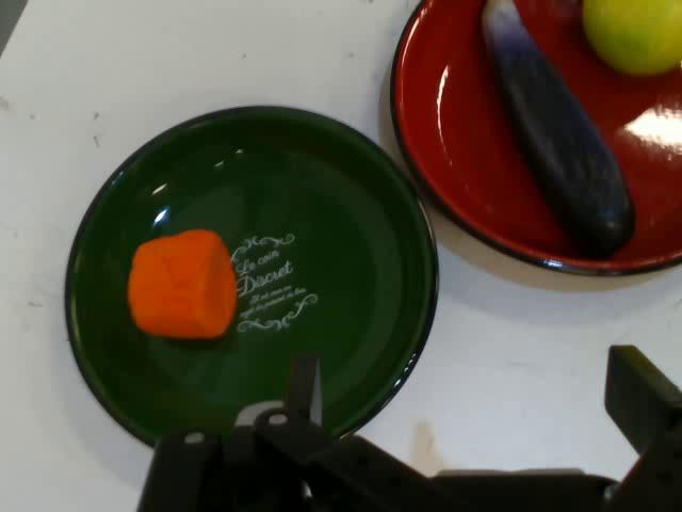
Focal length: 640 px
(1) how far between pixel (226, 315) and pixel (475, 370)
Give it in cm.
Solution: 16 cm.
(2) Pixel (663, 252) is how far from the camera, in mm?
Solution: 383 mm.
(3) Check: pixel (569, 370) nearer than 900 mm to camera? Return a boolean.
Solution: True
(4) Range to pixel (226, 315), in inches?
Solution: 16 in.
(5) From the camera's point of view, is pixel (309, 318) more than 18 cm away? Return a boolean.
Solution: True
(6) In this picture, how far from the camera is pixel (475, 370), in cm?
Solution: 39 cm.
